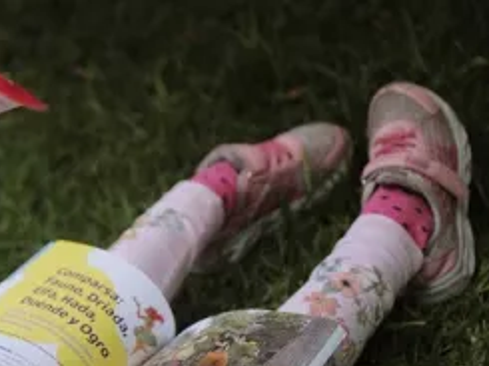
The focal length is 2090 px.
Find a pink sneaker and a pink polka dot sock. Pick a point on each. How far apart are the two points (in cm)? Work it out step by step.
Pink sneaker: pixel (428, 173), depth ≈ 164.6 cm
Pink polka dot sock: pixel (404, 213), depth ≈ 163.1 cm
Offset across the image ≈ 3.9 cm
Depth offset = 164.6 − 163.1 = 1.5 cm
Straight-line distance = √(offset across the image² + depth offset²) = √(3.9² + 1.5²) = 4.2 cm
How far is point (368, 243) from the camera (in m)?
1.584
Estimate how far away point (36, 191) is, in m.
1.865
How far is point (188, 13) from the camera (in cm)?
202.4
